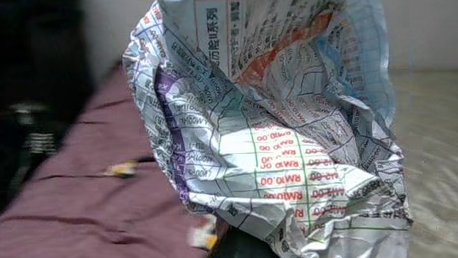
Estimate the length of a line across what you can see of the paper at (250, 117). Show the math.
True span ≈ 6.9 cm
Edges: (142, 118), (393, 116)
Span in the image = √((393 - 142)² + (118 - 116)²) = 251 px
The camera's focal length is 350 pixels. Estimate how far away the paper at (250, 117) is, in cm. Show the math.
Distance from the camera = focal length · true span / span in the image = 350 · 6.9 / 251 = 9.6 cm
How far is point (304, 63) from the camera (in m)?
0.096
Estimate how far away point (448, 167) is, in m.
0.815
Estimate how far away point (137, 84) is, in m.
0.081
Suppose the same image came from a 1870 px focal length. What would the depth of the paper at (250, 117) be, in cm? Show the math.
Distance from the camera = focal length · true span / span in the image = 1870 · 6.9 / 251 = 51.4 cm
